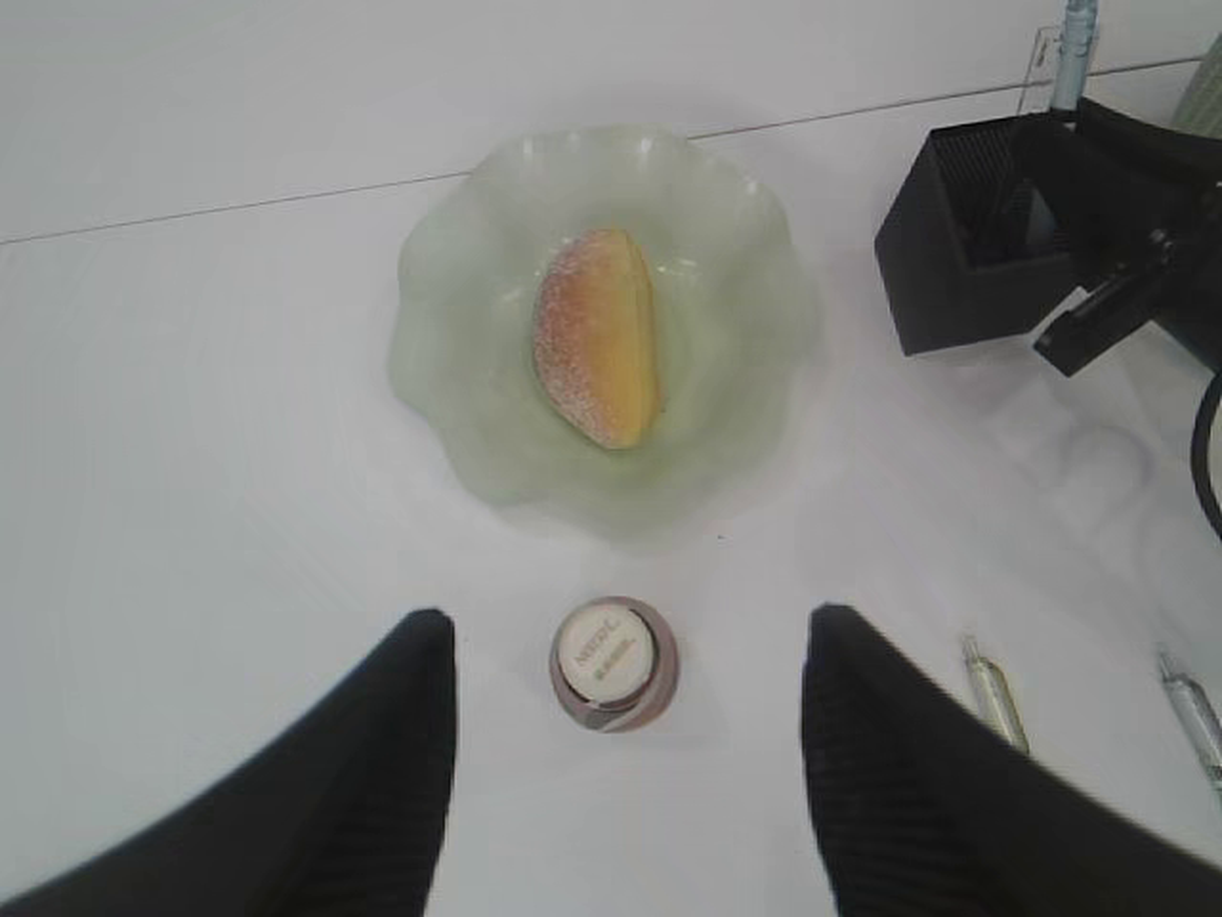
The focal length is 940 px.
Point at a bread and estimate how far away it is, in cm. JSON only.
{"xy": [598, 337], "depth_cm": 46.2}
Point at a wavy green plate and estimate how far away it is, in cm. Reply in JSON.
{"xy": [461, 287], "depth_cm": 50.8}
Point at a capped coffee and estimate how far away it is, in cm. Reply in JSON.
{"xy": [615, 663], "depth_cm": 31.7}
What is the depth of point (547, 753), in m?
0.467
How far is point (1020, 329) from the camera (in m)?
0.510
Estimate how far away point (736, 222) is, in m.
0.506
